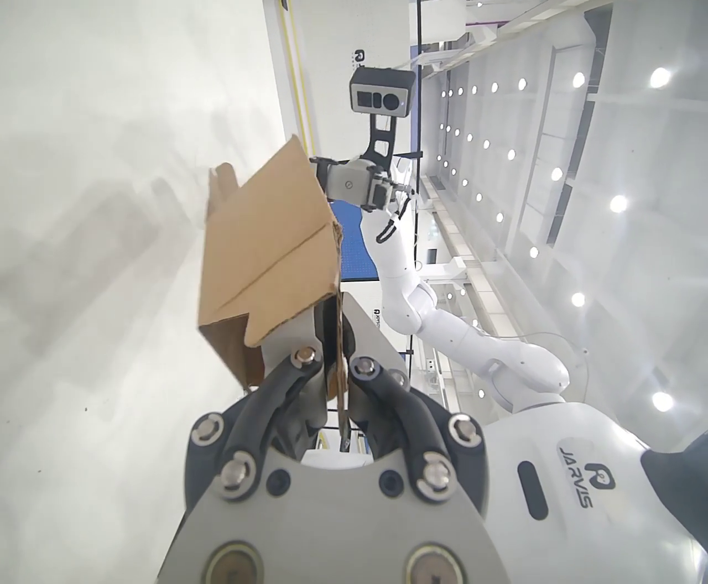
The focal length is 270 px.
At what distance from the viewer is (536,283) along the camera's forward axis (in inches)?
195.89

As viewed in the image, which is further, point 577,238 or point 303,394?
point 577,238

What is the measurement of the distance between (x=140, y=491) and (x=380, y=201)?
14.46 inches

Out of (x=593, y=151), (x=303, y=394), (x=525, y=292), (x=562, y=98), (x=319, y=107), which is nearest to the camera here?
(x=303, y=394)

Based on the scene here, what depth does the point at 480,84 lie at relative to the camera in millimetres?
5780

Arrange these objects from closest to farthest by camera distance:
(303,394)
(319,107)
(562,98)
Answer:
(303,394) < (319,107) < (562,98)

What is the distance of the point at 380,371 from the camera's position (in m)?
0.088

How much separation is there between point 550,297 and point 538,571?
5726 millimetres

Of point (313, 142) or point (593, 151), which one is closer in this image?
point (313, 142)

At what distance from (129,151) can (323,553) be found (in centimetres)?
29.7

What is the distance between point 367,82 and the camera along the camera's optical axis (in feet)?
0.879

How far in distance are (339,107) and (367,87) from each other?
9.072 feet

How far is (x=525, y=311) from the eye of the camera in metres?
5.181

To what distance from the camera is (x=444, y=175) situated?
701.0cm

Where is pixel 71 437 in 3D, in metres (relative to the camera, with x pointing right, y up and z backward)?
(-0.184, -0.097, -0.167)

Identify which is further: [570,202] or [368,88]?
[570,202]

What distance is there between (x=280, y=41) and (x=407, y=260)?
265.9 cm

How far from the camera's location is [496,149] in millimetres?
5659

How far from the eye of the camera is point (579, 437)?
33.1 cm

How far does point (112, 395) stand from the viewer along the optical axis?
200 mm

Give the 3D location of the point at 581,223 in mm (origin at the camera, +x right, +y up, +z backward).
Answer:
(3823, 1152, -3948)

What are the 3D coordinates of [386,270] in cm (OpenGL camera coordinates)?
(9.3, 5.1, -51.2)

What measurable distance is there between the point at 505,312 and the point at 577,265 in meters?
1.802
